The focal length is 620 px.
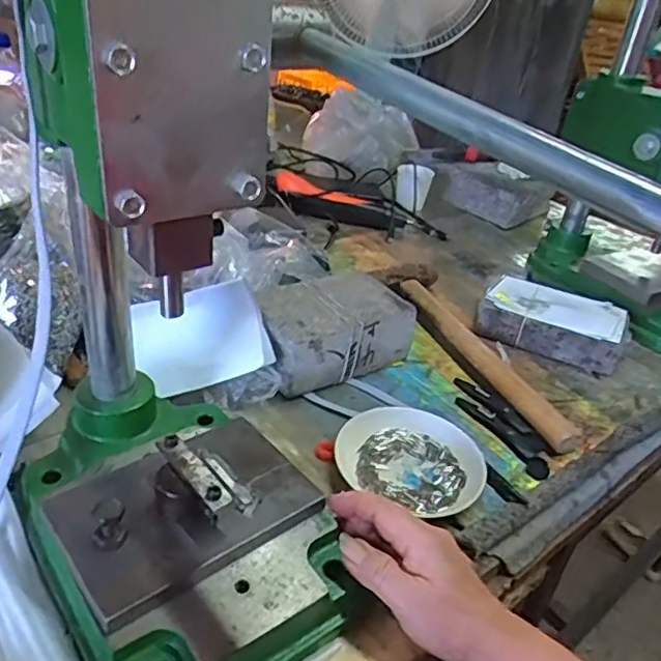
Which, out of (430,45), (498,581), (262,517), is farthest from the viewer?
(430,45)

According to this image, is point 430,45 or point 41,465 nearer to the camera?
point 41,465

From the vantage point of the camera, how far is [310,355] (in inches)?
21.61

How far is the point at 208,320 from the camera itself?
1.769 feet

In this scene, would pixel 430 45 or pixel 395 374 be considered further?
pixel 430 45

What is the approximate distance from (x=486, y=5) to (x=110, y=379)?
115.8 cm

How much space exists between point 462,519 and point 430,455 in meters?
0.07

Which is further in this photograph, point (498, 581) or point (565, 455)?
point (565, 455)

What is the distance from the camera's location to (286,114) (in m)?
1.44

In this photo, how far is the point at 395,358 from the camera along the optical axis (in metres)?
0.62

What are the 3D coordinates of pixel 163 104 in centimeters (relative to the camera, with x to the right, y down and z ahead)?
(-6.6, -9.0, 24.5)

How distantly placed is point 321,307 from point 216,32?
1.177 ft

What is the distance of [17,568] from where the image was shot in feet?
1.27

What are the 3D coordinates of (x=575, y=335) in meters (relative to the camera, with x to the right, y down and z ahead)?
(0.251, 0.005, 0.633)

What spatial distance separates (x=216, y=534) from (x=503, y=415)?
29.2 cm

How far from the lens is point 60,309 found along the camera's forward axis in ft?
1.74

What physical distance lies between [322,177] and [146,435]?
709 millimetres

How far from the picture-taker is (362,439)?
521 mm

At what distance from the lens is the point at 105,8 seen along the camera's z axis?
8.50 inches

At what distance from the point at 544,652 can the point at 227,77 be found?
343 mm

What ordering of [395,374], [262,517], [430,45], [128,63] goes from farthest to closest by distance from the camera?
[430,45] → [395,374] → [262,517] → [128,63]

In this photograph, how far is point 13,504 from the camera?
1.378ft

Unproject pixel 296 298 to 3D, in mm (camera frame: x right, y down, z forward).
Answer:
(-33, -31, 598)
